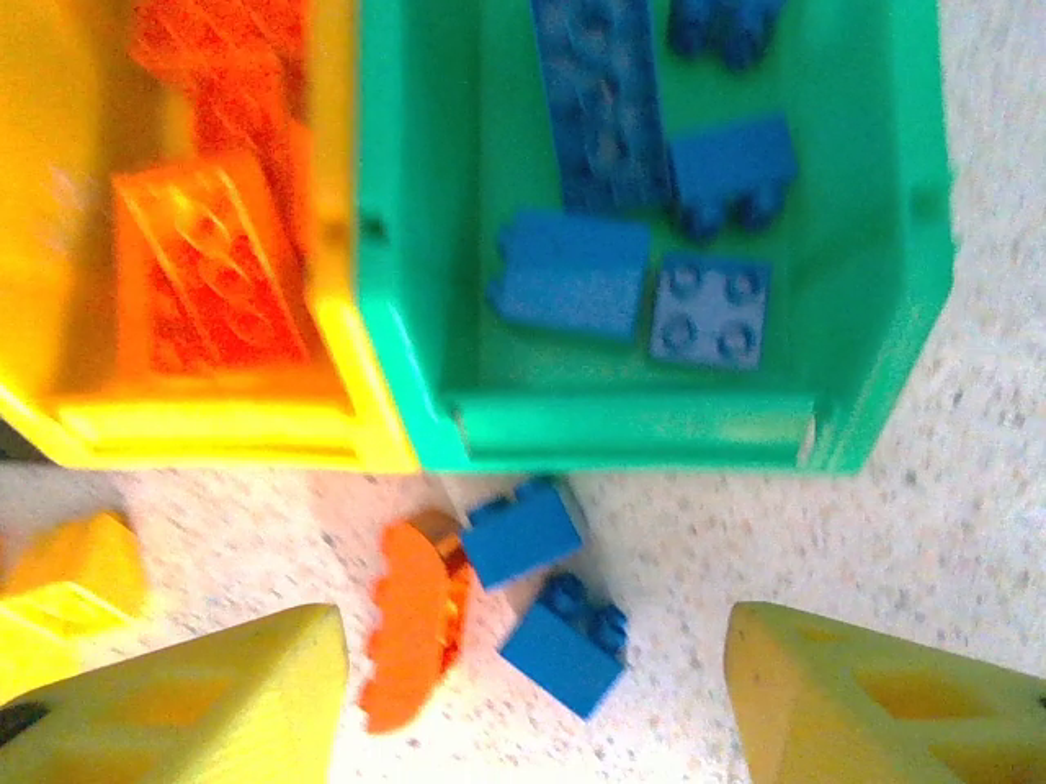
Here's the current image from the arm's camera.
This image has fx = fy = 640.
Question: Please work out how wide the blue lego at pixel (567, 644) is. Answer in cm.
Answer: 3.0

Question: The yellow bin — depth (cm)?
Answer: 20.1

Question: Length of the straight line joining the blue lego at pixel (567, 644) and the yellow bin at pixel (85, 115) (cm)?
Answer: 22.0

Question: Camera-to-blue lego at pixel (567, 644) range (cm)?
Answer: 17.6

